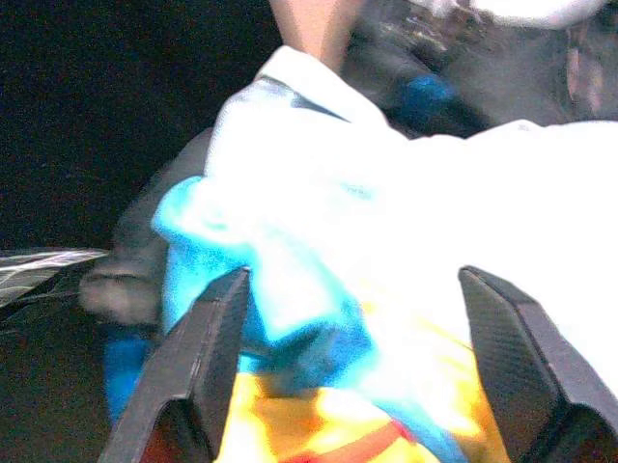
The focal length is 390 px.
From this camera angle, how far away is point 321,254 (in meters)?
0.11

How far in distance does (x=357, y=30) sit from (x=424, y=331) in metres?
0.23

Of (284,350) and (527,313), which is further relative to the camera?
(284,350)

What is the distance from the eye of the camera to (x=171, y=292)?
127 millimetres

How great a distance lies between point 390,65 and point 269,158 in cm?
14.8

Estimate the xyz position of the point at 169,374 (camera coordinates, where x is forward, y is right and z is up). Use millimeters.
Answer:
(71, -25, -27)

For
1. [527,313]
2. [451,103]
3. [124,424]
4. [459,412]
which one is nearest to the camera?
[124,424]

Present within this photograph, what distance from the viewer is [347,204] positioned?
5.22 inches

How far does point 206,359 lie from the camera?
2.97 inches

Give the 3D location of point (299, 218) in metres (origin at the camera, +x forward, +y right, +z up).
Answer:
(0.126, -0.003, 0.002)

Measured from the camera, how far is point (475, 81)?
0.763ft

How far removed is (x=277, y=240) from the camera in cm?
11.6

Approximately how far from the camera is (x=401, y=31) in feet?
0.85

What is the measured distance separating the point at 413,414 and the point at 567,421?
1.84 inches

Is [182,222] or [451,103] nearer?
[182,222]

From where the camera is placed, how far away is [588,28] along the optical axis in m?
0.20

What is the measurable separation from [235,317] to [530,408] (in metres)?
0.07

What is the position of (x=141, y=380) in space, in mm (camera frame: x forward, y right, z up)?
(71, -30, -28)

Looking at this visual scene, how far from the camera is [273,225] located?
0.393 feet

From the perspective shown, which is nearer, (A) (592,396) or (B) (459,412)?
(A) (592,396)

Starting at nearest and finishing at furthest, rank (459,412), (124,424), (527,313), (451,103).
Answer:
1. (124,424)
2. (527,313)
3. (459,412)
4. (451,103)

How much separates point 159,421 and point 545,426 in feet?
0.23

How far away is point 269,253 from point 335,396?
47 millimetres
